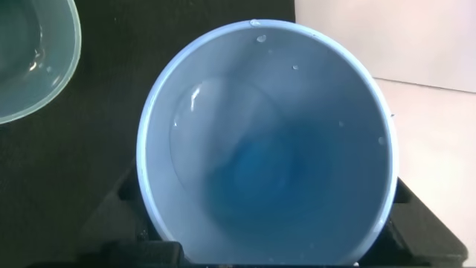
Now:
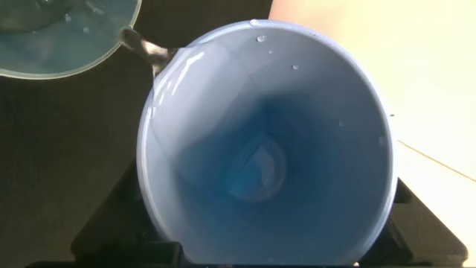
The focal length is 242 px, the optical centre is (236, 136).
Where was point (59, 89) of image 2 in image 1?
[94, 135]
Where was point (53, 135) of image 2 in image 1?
[100, 177]
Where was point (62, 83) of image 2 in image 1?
[95, 129]
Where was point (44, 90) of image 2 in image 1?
[80, 139]
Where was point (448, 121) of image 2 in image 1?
out of view
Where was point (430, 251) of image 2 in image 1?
on the gripper
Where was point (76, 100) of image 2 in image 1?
[112, 141]
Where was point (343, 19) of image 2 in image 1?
out of view
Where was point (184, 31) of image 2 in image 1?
hidden
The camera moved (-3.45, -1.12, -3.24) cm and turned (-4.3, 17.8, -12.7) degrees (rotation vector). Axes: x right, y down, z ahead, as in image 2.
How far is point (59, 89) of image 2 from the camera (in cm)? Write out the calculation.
Same point in image 1: (94, 135)
Lens distortion: small
Corrected for the turn = (94, 135) rotated by (4.3, -17.8, 12.7) degrees = (-29, 63)
Disparity in x = -29 - 59 = -88 px
Pixels from centre = -29 - 236 = -265 px
Depth = (focal length * move right - pixels from centre * move ahead) / disparity = (242 * (-3.45) - (-265) * (-3.24)) / (-88) = (-834.9 - 858.6) / (-88) = -1693.5 / (-88) = 19.2 cm
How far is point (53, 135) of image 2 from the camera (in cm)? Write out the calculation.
Same point in image 1: (100, 177)
Lens distortion: small
Corrected for the turn = (100, 177) rotated by (4.3, -17.8, 12.7) degrees = (-29, 118)
Disparity in x = -29 - 53 = -82 px
Pixels from centre = -29 - 236 = -265 px
Depth = (focal length * move right - pixels from centre * move ahead) / disparity = (242 * (-3.45) - (-265) * (-3.24)) / (-82) = (-834.9 - 858.6) / (-82) = -1693.5 / (-82) = 20.7 cm
